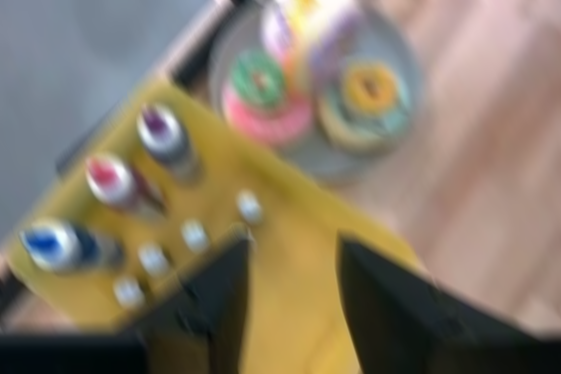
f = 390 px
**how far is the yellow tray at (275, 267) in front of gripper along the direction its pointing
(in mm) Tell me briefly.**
199 mm from the fingertips.

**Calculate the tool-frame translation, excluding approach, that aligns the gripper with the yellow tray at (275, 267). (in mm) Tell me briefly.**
2 mm left and 126 mm down, then it's aligned.

